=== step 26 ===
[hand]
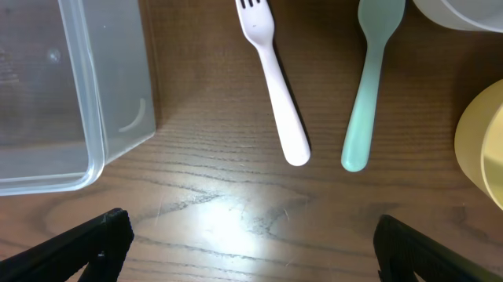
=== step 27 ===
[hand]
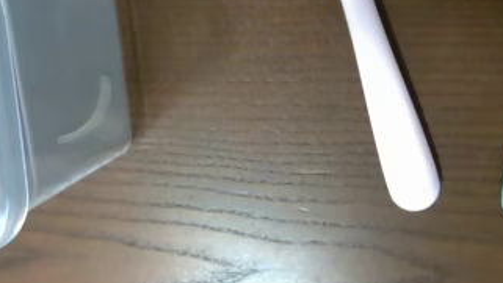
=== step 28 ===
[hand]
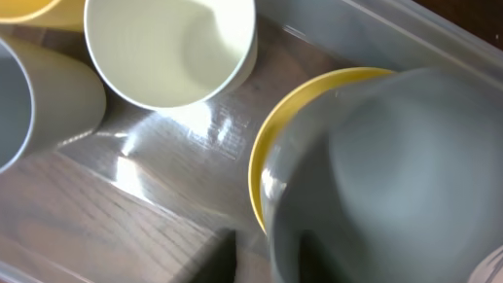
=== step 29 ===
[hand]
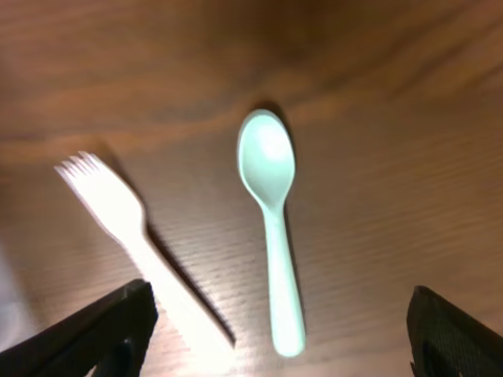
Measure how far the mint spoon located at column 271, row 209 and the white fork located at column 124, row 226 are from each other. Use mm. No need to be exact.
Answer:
Roughly 90 mm.
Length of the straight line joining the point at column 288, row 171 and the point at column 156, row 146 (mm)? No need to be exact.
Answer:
approx 80 mm
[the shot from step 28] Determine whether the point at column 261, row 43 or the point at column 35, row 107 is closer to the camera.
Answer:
Going with the point at column 35, row 107.
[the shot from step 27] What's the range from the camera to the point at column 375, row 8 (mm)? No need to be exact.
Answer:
The depth is 206 mm.
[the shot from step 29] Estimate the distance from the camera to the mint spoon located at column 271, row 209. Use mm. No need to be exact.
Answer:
Close to 208 mm.
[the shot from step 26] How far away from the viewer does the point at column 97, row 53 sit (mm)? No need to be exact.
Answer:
The depth is 222 mm.
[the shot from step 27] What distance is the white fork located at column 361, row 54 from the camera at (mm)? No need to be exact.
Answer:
209 mm, roughly.
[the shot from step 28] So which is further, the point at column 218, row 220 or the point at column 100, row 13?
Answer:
The point at column 218, row 220, it's more distant.
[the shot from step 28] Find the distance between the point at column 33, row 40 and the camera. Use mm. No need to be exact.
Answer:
I'd say 238 mm.
